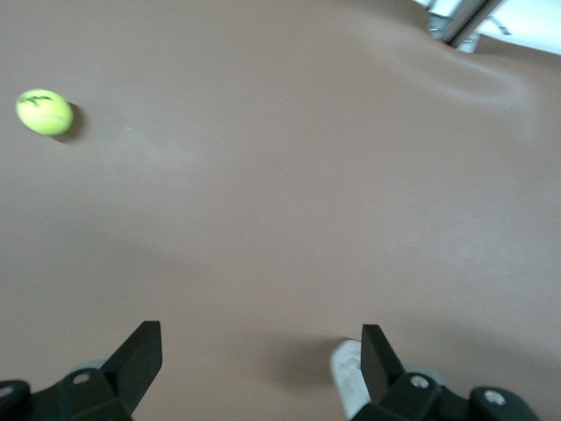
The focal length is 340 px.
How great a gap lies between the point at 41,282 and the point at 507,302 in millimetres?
765

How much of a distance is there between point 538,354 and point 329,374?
33.6cm

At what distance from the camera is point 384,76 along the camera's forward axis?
1.834 feet

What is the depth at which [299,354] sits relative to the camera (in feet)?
1.80

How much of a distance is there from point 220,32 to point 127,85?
0.18 meters

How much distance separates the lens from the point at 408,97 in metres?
0.56

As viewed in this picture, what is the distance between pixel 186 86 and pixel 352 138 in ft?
0.95

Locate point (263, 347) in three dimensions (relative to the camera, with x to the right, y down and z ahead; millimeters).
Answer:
(-32, 216, 549)

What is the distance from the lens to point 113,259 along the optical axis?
0.56m

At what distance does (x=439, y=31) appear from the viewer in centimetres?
55.0

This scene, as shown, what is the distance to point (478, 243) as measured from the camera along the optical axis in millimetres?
547

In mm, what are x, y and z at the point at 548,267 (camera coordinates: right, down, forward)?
(428, 87, 543)

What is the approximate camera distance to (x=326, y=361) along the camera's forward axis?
0.55 metres

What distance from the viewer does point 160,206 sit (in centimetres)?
56.1

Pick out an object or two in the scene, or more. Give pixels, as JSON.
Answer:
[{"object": "can", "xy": [345, 377]}]
